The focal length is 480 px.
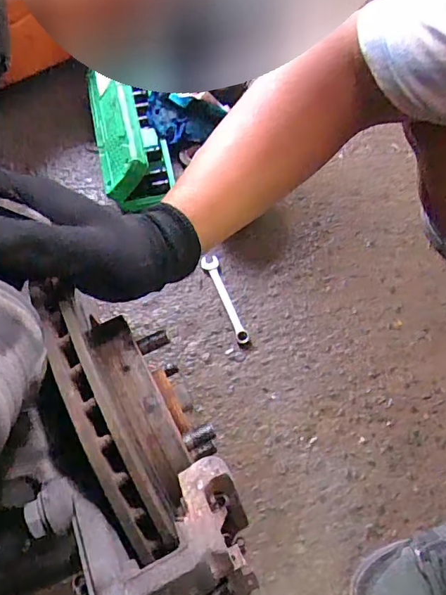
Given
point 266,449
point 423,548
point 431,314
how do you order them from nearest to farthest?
point 423,548 → point 266,449 → point 431,314

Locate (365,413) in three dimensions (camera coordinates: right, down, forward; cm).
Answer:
(19.2, 15.6, 65.0)

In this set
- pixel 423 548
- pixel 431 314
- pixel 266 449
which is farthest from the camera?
pixel 431 314

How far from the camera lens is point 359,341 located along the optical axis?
694mm

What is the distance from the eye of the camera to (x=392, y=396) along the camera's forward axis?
26.03 inches

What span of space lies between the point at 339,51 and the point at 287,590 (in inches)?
22.21

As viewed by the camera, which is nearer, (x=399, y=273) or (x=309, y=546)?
(x=309, y=546)

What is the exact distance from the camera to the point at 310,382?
668 mm

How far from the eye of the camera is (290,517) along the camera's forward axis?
597 millimetres

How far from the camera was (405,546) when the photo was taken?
549 mm

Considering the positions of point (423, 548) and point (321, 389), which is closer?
point (423, 548)

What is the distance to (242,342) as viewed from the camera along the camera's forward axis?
2.261 feet

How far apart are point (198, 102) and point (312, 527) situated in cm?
63.2

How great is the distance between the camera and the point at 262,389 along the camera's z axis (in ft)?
2.18

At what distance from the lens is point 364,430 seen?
640mm

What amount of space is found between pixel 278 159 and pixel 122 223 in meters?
0.13

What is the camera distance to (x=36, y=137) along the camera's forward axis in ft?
2.53

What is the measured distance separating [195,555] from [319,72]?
318mm

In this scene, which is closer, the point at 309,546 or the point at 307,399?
the point at 309,546

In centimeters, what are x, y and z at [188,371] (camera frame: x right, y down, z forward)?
(-4.8, 10.3, 67.0)

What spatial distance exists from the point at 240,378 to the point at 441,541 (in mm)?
302

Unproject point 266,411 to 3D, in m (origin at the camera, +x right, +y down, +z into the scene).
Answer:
(0.060, 0.155, 0.653)

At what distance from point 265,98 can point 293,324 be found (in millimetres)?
408
